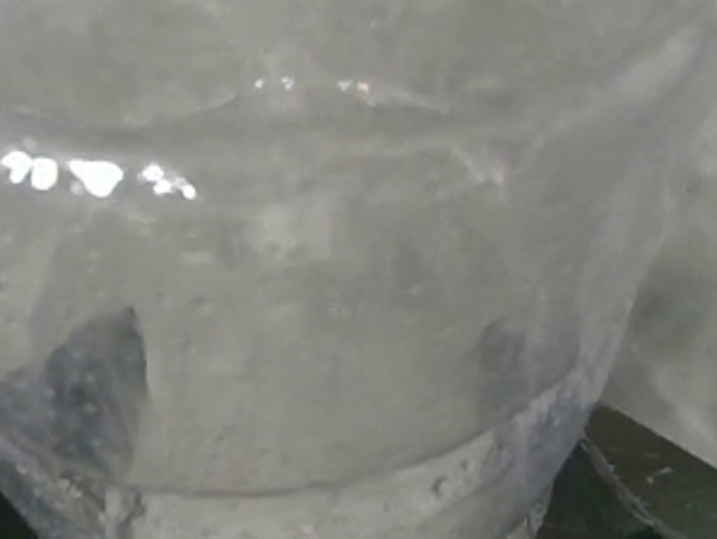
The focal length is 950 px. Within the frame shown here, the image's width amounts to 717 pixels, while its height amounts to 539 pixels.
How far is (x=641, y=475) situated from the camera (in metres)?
0.090

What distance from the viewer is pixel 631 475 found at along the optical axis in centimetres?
9.0

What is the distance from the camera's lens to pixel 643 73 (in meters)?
0.300

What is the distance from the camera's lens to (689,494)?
3.33 inches

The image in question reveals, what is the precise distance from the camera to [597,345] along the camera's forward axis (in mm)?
280

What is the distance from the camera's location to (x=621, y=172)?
0.292 meters

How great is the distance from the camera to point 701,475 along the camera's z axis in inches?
3.52

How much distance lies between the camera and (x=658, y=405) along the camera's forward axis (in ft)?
0.885

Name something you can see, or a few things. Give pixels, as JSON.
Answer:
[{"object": "clear bottle", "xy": [309, 253]}]
